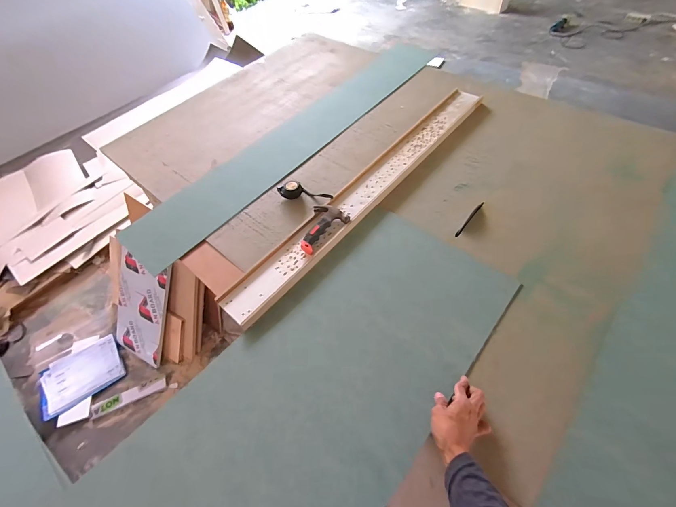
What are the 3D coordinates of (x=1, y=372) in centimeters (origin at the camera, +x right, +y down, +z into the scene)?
(-174.1, 61.5, 158.5)

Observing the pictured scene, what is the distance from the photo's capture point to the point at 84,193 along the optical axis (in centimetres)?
198.1

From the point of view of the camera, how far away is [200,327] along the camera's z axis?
4.778 ft

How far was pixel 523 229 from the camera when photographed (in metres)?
0.805

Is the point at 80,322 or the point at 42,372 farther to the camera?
the point at 80,322

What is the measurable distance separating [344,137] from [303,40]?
852 millimetres

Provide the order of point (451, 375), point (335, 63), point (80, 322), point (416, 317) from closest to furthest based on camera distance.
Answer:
point (451, 375) < point (416, 317) < point (335, 63) < point (80, 322)

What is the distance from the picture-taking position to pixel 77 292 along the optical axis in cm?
175.8

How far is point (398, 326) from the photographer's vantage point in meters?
0.695

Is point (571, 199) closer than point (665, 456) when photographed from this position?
No

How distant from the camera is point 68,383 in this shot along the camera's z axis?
4.700 ft

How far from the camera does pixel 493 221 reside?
839mm

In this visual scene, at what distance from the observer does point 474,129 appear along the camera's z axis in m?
1.062

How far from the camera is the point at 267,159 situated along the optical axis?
1.105 m

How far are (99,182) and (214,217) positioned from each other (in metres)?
1.531

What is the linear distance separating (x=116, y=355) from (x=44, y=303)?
2.129 ft

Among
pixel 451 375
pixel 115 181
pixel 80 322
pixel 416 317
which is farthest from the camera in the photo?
pixel 115 181

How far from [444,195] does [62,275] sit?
2109 mm

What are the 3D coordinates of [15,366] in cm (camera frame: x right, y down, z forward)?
(-158.7, 55.4, 151.0)

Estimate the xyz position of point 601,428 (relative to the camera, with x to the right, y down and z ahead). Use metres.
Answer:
(0.484, 0.321, 0.563)

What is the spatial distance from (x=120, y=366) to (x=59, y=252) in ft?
2.748

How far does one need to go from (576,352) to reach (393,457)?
0.433 m
